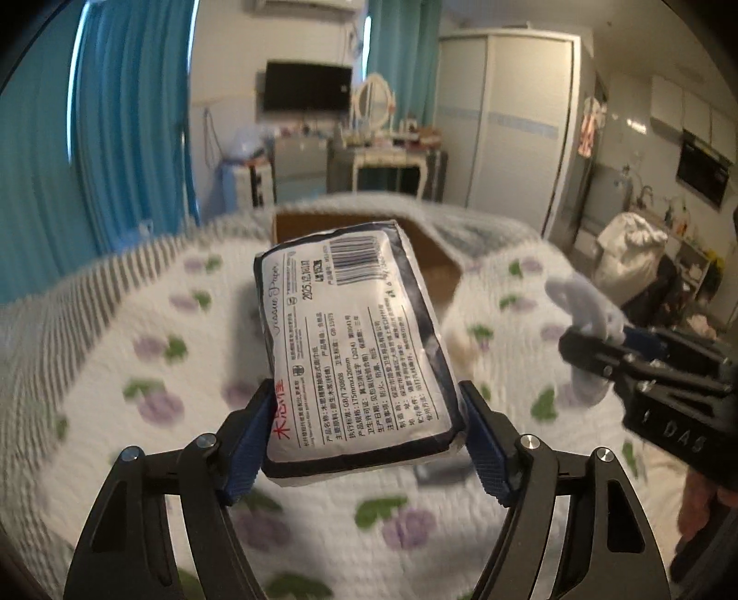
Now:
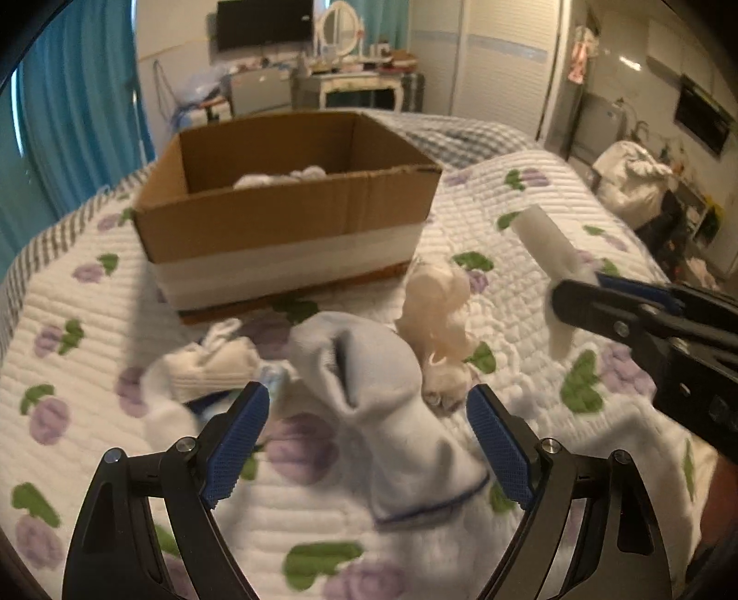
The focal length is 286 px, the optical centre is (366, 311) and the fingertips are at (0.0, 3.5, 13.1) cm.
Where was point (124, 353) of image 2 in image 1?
[227, 370]
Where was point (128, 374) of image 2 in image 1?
[233, 387]
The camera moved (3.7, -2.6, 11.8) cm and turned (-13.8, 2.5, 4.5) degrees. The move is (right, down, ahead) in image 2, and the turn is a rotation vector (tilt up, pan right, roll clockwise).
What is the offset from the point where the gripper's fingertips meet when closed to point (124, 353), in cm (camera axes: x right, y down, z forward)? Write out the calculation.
In image 1: (227, 370)
Lens distortion: too large to triangulate
Depth by eye ≈ 17.6 cm
Right of the camera ≈ -20.6 cm
Down from the camera ≈ 3.6 cm
Offset = (right, down, depth) - fingertips = (-20.6, 3.6, 17.6) - (0.0, 3.5, 13.1) = (-20.6, 0.1, 4.5) cm
Between the fingers? no
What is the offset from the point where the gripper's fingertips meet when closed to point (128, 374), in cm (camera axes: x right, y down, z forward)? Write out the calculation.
In image 1: (233, 387)
Lens distortion: too large to triangulate
Depth by eye ≈ 16.7 cm
Right of the camera ≈ -19.3 cm
Down from the camera ≈ 5.1 cm
Offset = (right, down, depth) - fingertips = (-19.3, 5.1, 16.7) - (0.0, 3.5, 13.1) = (-19.3, 1.6, 3.6) cm
Between the fingers? no
